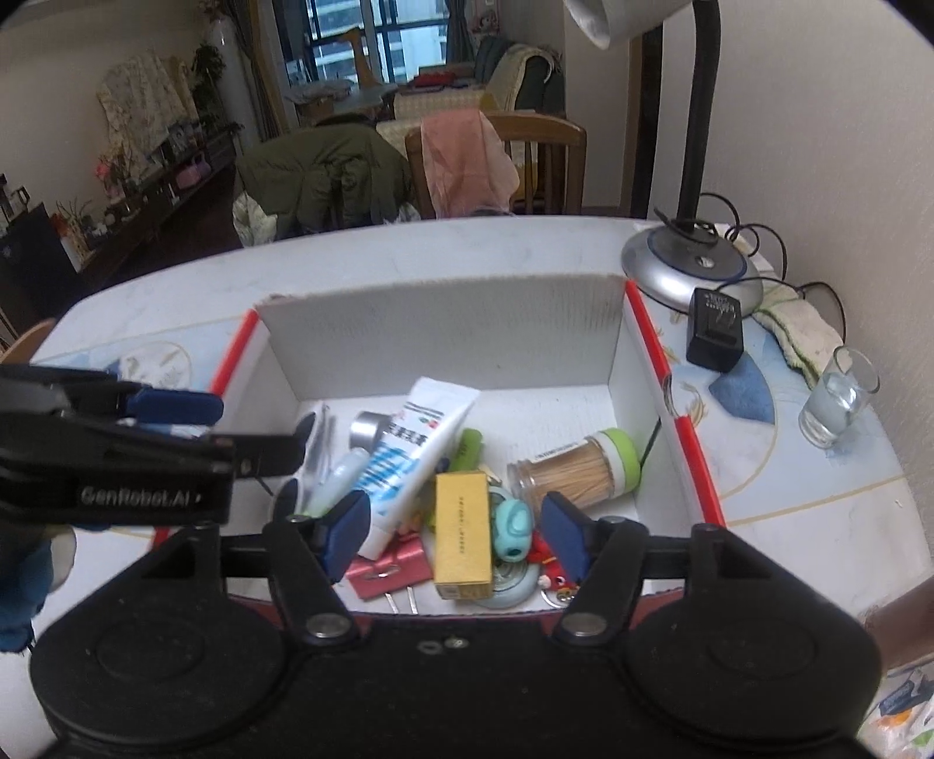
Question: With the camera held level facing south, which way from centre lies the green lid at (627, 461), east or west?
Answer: West.

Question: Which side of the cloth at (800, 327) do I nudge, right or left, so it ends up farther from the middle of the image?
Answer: Left.

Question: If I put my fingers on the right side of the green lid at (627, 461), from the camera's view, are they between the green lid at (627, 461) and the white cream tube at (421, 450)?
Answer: No.

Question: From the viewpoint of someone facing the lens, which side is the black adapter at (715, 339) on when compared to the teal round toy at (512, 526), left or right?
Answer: Left.

